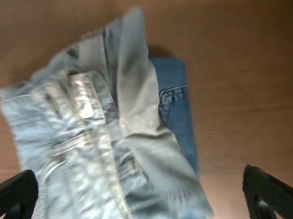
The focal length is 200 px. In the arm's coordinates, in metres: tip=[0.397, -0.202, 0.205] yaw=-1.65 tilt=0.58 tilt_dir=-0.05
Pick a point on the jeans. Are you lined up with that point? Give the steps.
Jeans: at (97, 140)
Going straight down, the gripper lands at: (133, 158)
Gap right in the picture ≈ -0.041 m
Gap up in the picture ≈ 0.019 m
Picture right, in the arm's axes = (cos(yaw), sin(yaw)) = (cos(-1.65), sin(-1.65)) = (-0.079, -0.997)
Picture up, in the arm's axes = (-sin(yaw), cos(yaw)) = (0.997, -0.079)
Move = gap right × picture right + gap up × picture up = -0.041 × (-0.079, -0.997) + 0.019 × (0.997, -0.079) = (0.022, 0.039) m
Goal = tip + move = (0.397, -0.202) + (0.022, 0.039) = (0.419, -0.163) m
Distance to move = √(0.022² + 0.039²) = 0.045 m
Lined up (within 0.02 m)? 0.045 ≥ 0.02, so no
